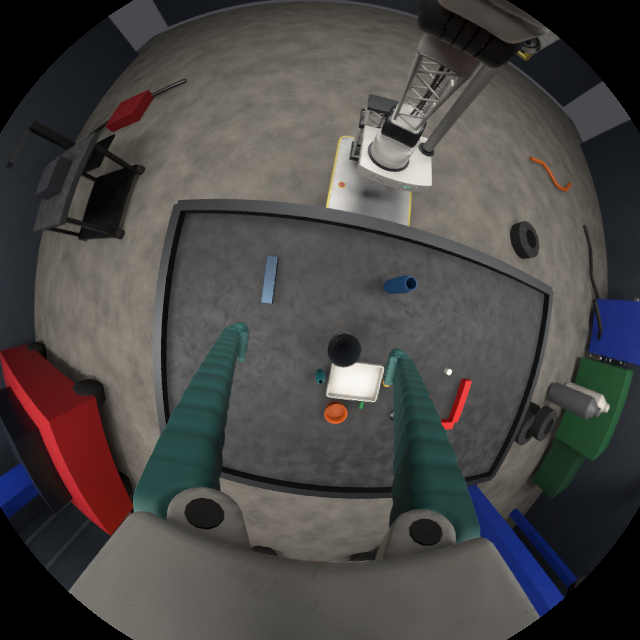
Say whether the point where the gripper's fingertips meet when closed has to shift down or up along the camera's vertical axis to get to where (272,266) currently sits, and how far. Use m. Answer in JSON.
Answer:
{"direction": "up", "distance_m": 0.200}

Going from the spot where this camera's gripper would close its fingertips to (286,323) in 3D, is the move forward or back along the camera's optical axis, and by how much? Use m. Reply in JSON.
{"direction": "forward", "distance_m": 0.365}

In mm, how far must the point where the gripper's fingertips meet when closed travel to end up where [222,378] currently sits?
187

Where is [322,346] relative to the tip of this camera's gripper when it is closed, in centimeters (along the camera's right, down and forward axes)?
(1.1, 3.6, 37.3)

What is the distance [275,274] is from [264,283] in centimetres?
4.1

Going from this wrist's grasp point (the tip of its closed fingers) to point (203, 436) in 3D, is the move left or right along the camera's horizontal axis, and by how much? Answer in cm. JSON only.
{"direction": "left", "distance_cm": 3.9}

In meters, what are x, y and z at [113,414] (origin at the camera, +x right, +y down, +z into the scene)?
(-2.338, 1.070, 1.590)

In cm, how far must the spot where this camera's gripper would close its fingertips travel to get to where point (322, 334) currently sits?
36.9

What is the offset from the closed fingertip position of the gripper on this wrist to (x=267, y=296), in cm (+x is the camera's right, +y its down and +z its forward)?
(-14.9, -11.3, 33.5)

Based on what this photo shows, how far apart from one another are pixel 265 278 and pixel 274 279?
0.027m

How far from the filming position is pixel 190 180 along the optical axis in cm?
139.4

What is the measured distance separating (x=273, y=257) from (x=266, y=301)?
13.0cm

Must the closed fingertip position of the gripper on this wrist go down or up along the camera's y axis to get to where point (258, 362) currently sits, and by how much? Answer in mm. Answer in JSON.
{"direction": "down", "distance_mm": 89}

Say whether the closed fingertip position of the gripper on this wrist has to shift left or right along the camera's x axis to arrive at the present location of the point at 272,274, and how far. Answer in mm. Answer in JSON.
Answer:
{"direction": "left", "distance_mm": 135}

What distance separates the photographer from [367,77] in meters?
1.287

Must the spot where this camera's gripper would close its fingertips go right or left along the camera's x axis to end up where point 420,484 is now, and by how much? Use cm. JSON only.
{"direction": "right", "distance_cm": 3.8}

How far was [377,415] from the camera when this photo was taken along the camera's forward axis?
69.8 centimetres

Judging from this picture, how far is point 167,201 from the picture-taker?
140.6 centimetres

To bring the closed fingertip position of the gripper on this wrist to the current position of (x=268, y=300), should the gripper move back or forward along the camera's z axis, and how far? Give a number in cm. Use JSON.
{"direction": "forward", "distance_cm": 33.6}

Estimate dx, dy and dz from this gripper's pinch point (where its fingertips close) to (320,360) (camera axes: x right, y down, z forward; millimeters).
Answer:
(5, 80, 377)
